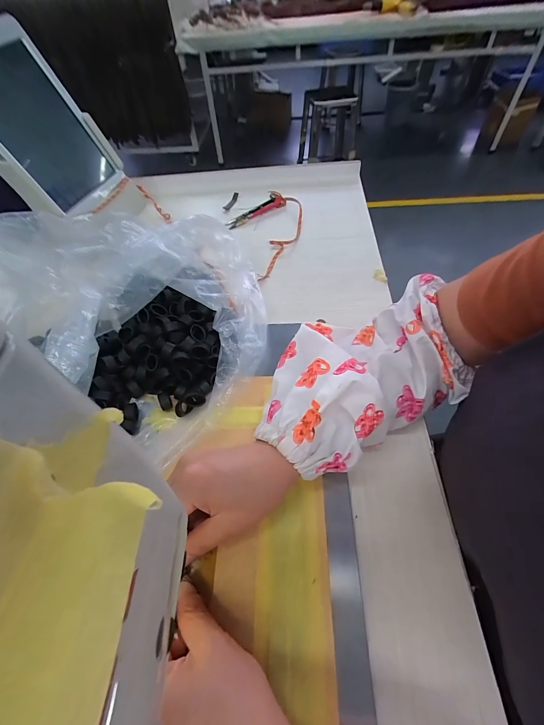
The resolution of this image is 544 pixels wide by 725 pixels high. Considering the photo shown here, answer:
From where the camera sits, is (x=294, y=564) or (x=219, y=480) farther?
(x=294, y=564)

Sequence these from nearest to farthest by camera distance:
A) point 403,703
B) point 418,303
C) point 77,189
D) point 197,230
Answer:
point 403,703 < point 418,303 < point 197,230 < point 77,189

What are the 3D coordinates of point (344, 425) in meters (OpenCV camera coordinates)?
(0.054, 0.047, 0.235)

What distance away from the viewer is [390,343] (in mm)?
268

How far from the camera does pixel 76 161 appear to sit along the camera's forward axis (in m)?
0.458

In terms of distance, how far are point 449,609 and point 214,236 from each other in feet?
1.368

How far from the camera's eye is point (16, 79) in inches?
15.67

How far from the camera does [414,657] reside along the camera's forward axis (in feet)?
0.678

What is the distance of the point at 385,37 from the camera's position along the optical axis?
70.38 inches

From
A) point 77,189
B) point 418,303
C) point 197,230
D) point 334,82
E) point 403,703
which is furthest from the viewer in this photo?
point 334,82

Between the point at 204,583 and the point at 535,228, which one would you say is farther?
the point at 535,228

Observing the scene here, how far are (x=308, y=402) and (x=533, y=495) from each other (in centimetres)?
13.9

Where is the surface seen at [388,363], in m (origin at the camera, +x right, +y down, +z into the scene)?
(0.095, 0.001, 0.255)

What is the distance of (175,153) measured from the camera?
7.584 feet

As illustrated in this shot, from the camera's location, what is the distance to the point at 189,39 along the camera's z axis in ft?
6.598

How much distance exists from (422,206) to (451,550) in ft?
7.771

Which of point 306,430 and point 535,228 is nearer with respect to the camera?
point 306,430

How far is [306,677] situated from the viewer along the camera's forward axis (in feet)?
0.658

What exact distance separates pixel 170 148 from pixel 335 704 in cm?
285.6

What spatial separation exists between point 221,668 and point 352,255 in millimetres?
450

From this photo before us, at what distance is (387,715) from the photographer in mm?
192

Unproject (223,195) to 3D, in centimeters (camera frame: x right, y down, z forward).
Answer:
(-9.0, -30.7, 57.9)
